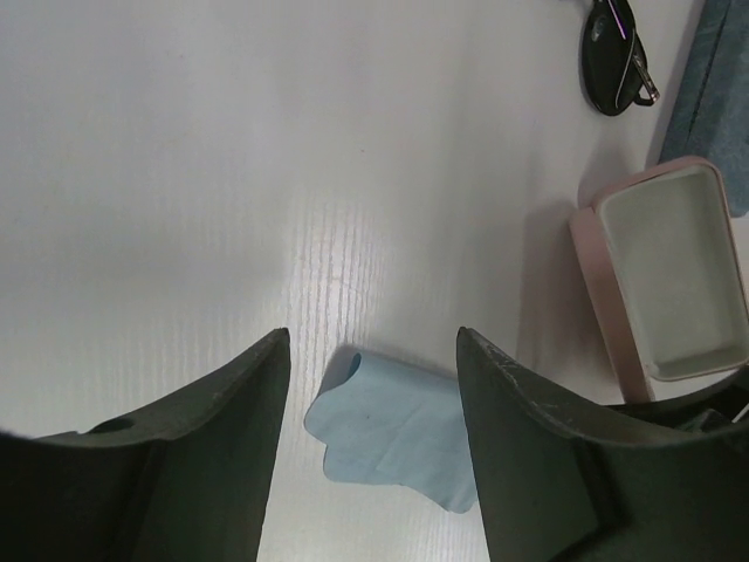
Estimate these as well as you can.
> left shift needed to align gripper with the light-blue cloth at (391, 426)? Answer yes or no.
No.
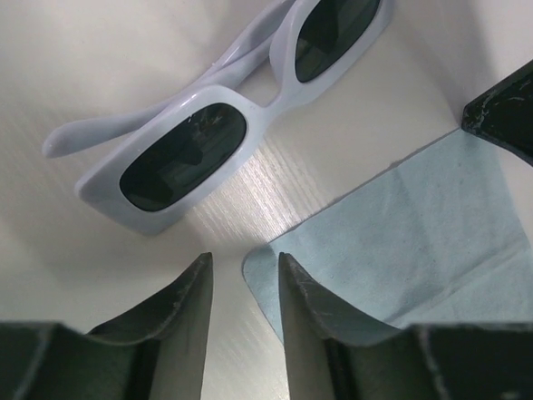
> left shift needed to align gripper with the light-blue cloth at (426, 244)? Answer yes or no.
No.
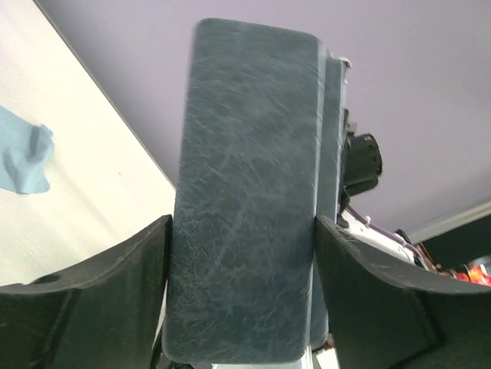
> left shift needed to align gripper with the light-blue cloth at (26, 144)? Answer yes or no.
Yes.
